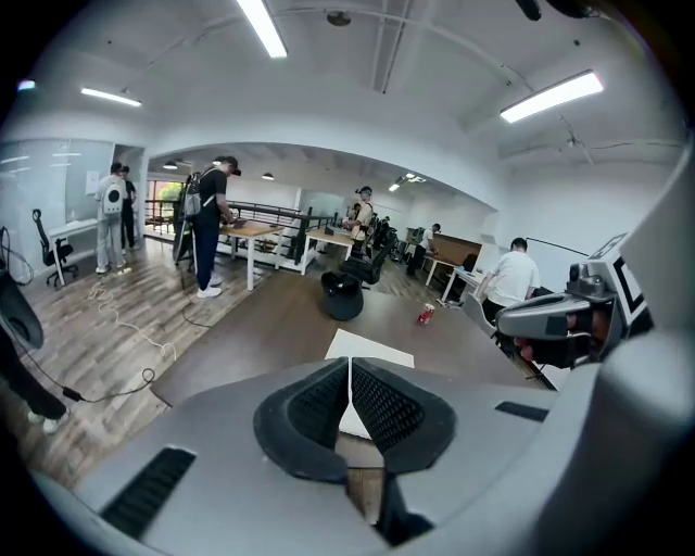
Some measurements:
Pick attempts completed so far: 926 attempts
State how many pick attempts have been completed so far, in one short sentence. So far, 926 pick attempts have been completed.
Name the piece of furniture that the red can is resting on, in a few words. on the brown table
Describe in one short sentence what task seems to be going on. A gripper is held over a table while people work or stand around the room.
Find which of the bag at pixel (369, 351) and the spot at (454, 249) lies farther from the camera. the spot at (454, 249)
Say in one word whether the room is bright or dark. Bright
